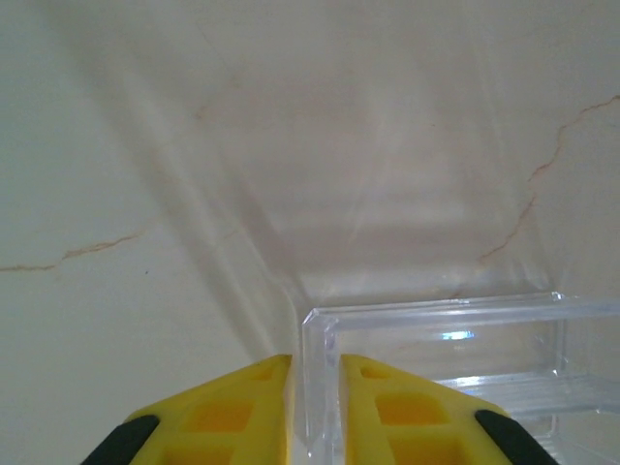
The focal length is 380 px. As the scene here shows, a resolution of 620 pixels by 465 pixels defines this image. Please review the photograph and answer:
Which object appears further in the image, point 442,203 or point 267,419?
point 442,203

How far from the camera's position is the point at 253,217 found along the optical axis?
13.7cm

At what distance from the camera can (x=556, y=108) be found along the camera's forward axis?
0.461 ft

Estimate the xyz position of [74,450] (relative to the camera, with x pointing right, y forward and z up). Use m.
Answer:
(-0.091, 0.145, -0.084)

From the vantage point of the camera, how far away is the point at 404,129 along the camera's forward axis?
13.7cm

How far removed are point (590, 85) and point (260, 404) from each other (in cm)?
15.9

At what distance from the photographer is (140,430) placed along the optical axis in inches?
2.37

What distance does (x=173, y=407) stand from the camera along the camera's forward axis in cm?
6.7

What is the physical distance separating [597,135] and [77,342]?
0.688ft

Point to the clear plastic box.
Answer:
(446, 368)

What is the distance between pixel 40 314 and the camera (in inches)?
5.36

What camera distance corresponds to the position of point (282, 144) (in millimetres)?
134

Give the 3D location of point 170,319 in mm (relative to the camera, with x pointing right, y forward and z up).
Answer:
(-52, 140, -32)

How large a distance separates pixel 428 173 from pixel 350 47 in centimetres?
5.3

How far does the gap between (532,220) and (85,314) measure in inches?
6.75

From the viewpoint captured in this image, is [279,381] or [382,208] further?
[382,208]

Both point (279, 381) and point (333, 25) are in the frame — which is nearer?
point (279, 381)

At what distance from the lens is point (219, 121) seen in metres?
0.131
